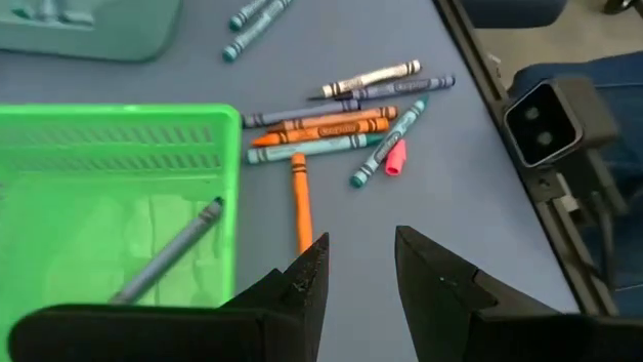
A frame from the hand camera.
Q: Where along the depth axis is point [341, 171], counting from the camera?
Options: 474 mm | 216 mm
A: 216 mm
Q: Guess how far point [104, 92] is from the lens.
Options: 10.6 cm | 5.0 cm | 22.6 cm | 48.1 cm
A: 22.6 cm
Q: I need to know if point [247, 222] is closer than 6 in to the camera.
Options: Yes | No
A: No
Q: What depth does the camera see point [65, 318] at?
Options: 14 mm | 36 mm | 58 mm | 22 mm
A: 36 mm
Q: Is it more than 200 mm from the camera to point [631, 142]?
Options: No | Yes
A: Yes
